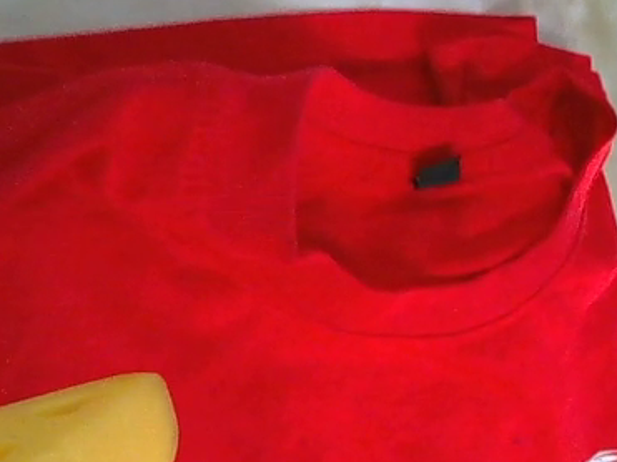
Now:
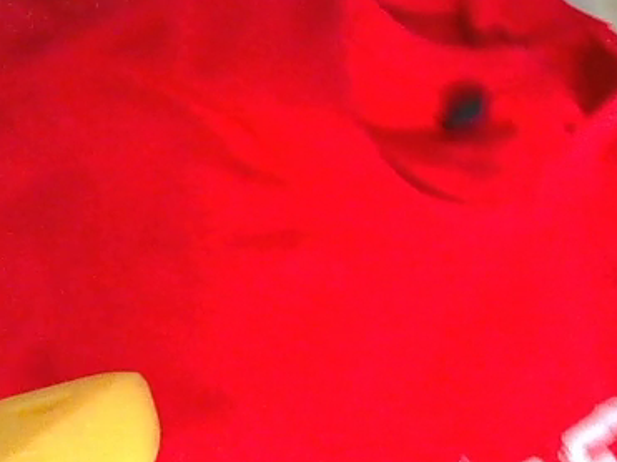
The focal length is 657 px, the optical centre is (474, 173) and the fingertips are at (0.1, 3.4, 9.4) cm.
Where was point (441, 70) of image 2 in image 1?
[408, 136]
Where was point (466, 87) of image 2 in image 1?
[436, 149]
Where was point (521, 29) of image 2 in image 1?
[495, 73]
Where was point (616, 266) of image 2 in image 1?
[600, 318]
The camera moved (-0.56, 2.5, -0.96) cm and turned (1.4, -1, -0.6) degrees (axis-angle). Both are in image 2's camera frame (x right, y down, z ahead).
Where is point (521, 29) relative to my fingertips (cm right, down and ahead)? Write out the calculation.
Match in image 1: (495, 73)
Lens distortion: small
Without the rotation = (495, 73) rotated by (-1.4, 1, 0.6) degrees = (507, 90)
Shift in y = 90 - 29 = 61 px
Pixels from centre = 90 - 173 = -83 px
Depth = (focal length · move down - pixels from centre · move ahead) / shift = (657 · 2.5 - (-83) · (-0.96)) / 61 = (1642.5 - 79.68) / 61 = 1562.82 / 61 = 25.6 cm
Right of the camera = (x - centre x) · depth / focal length = (521 - 474) · 25.6 / 657 = 1.8 cm
Down from the camera = (y - centre y) · depth / focal length = (29 - 173) · 25.6 / 657 = -5.6 cm
Offset = (right, down, depth) - fingertips = (1.8, -5.6, 25.6) - (0.1, 3.4, 9.4) = (1.7, -9.0, 16.2) cm
Between the fingers? no
